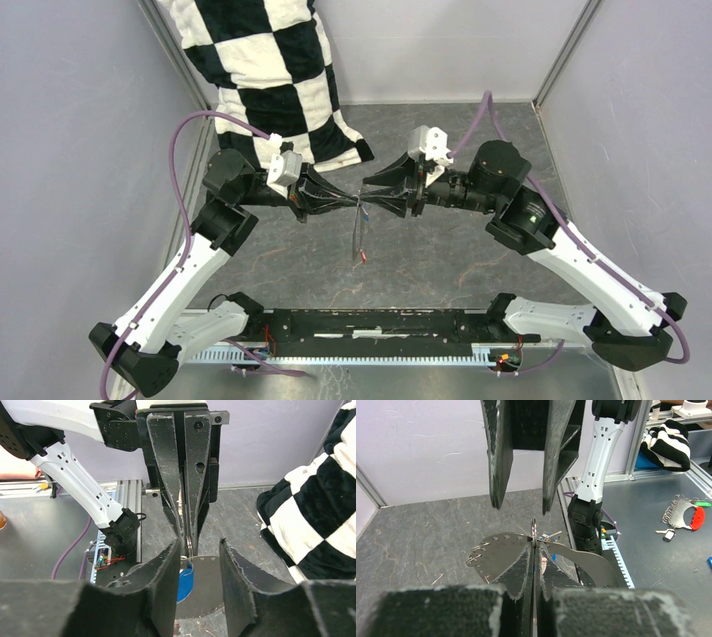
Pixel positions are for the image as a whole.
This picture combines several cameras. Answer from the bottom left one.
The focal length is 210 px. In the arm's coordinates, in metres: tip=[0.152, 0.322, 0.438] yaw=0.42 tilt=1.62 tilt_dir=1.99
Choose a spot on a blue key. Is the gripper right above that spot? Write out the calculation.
Blue key: pixel (185, 578)
Going straight down, the gripper lands at: (196, 565)
Offset right in the picture ≈ -0.009 m
Offset up in the picture ≈ -0.009 m
Picture right, in the arm's axes = (cos(yaw), sin(yaw)) = (cos(0.42), sin(0.42)) = (0.913, 0.408)
Picture up, in the arm's axes = (-sin(yaw), cos(yaw)) = (-0.408, 0.913)
Move = offset right · picture right + offset up · picture up = -0.009 · (0.913, 0.408) + (-0.009) · (-0.408, 0.913) = (-0.005, -0.012) m
New position = tip + move = (0.152, 0.322) + (-0.005, -0.012) = (0.147, 0.310) m
Distance to move = √((-0.005)² + (-0.012)²) = 0.013 m
Lined up (within 0.02 m)? 0.013 < 0.02, so yes
